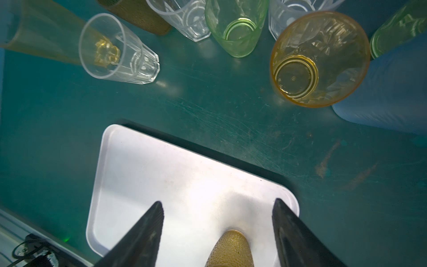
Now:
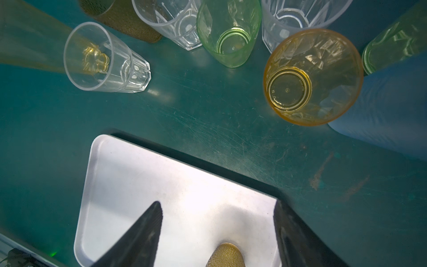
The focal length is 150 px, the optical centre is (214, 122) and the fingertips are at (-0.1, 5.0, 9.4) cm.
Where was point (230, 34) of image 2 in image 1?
[237, 25]
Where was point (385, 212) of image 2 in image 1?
[393, 200]
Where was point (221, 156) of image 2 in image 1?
[228, 145]
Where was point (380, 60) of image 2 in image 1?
[387, 44]
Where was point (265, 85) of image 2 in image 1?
[272, 72]
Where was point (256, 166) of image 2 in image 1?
[262, 155]
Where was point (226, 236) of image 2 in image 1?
[232, 223]
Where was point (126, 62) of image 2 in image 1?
[136, 54]
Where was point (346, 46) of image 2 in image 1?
[353, 28]
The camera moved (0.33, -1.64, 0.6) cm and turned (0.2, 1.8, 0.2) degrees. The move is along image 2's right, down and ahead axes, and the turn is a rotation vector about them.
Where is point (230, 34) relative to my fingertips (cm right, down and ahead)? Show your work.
In image 1: (237, 25)
Lens distortion: small
Without the rotation = (237, 25) rotated by (-0.2, -1.8, -0.2) degrees = (232, 26)
Disparity in y = 26 - 34 = -8 px, too small to triangulate
Depth ≈ 24.2 cm
Right of the camera ≈ 2.5 cm
Down from the camera ≈ -13.2 cm
Offset = (right, down, depth) - fingertips = (2.5, -13.2, 24.2) - (-0.1, 5.0, 9.4) = (2.6, -18.2, 14.8) cm
Would closing now pinch that exact spot? no
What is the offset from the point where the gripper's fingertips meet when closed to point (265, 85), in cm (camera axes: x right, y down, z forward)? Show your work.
In image 1: (272, 72)
Lens distortion: small, but non-square pixels can throw off triangulation
Depth ≈ 15.8 cm
Right of the camera ≈ 5.3 cm
Down from the camera ≈ -3.7 cm
Offset = (right, down, depth) - fingertips = (5.3, -3.7, 15.8) - (-0.1, 5.0, 9.4) = (5.4, -8.7, 6.4) cm
Would closing now pinch that exact spot? no
